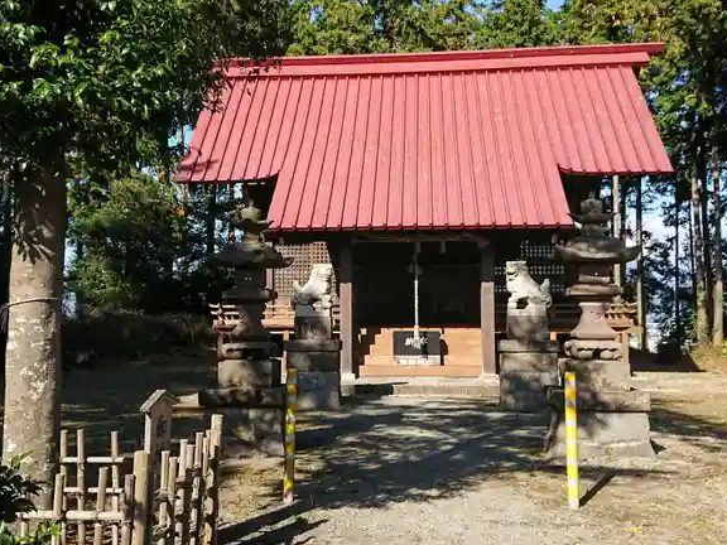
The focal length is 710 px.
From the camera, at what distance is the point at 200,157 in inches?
687

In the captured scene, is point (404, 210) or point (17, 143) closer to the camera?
point (17, 143)

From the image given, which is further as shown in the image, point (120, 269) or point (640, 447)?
point (120, 269)

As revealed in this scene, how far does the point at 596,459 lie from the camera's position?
809 cm

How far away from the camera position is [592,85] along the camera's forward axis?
1884cm

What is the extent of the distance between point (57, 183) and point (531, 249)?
594 inches

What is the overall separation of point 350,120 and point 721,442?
12.3 meters

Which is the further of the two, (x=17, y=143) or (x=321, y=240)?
(x=321, y=240)

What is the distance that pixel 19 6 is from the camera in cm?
371

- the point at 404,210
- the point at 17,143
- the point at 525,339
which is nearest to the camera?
the point at 17,143

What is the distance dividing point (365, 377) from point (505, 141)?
6.77 m

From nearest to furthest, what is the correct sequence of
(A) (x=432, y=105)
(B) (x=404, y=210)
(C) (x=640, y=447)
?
(C) (x=640, y=447) → (B) (x=404, y=210) → (A) (x=432, y=105)

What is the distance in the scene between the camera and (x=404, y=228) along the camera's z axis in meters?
15.5

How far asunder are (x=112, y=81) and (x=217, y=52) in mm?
1742

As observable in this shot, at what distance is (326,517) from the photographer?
6051 mm

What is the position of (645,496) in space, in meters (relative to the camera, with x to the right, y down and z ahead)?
(2.69, 2.13, 6.74)

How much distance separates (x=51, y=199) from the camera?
431 cm

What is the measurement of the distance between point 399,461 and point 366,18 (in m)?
23.8

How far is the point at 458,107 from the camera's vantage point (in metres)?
18.7

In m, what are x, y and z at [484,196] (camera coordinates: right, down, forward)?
(2.72, -1.72, 16.00)

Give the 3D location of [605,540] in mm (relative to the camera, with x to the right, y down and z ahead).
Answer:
(1854, 2059, 5423)

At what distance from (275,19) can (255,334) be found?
3.93 metres

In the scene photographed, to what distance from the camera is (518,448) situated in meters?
9.01
